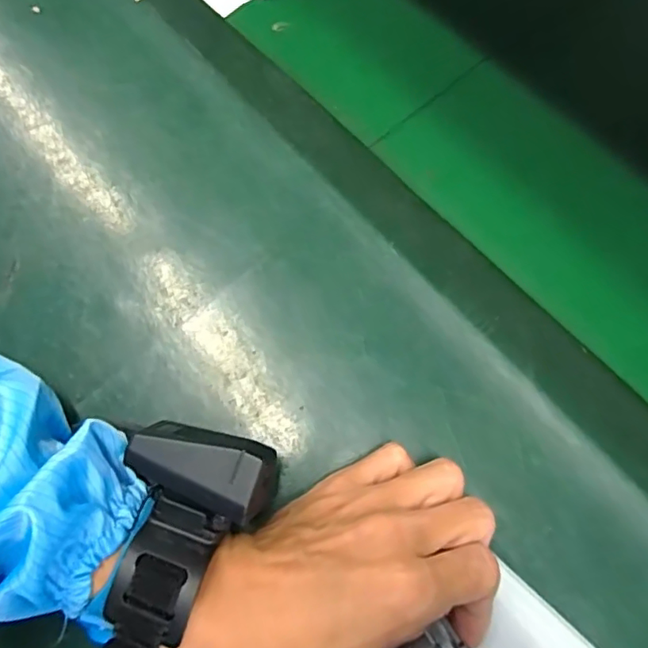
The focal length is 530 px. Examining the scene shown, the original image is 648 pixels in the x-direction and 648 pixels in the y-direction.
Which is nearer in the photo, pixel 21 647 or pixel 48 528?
pixel 48 528

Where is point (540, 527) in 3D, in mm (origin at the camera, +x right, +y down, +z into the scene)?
(110, 102, 299)

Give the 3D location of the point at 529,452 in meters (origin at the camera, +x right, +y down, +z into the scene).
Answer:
(0.109, 0.067, 0.307)

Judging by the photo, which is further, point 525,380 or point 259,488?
point 525,380

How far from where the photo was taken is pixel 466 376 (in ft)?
1.03

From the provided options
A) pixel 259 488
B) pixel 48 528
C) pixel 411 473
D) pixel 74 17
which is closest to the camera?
pixel 48 528

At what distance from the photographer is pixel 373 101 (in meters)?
0.37

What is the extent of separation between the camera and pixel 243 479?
24.8 cm

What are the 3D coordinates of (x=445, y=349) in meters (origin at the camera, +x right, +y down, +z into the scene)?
(0.069, 0.013, 0.316)

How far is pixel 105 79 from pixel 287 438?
0.29m

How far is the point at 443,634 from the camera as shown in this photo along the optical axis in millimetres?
289

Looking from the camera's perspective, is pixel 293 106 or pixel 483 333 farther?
pixel 293 106

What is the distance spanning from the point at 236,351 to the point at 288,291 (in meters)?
0.05

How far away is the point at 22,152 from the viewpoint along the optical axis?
349 mm

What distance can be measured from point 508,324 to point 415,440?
0.09 meters

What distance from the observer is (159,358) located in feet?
1.03

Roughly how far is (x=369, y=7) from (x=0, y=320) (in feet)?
1.18

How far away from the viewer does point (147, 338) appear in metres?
0.32

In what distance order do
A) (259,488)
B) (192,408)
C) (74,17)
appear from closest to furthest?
(259,488) → (192,408) → (74,17)

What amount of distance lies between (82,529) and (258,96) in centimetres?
28.8

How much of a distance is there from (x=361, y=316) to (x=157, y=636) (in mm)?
184

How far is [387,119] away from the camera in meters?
0.37

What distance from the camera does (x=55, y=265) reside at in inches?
12.93
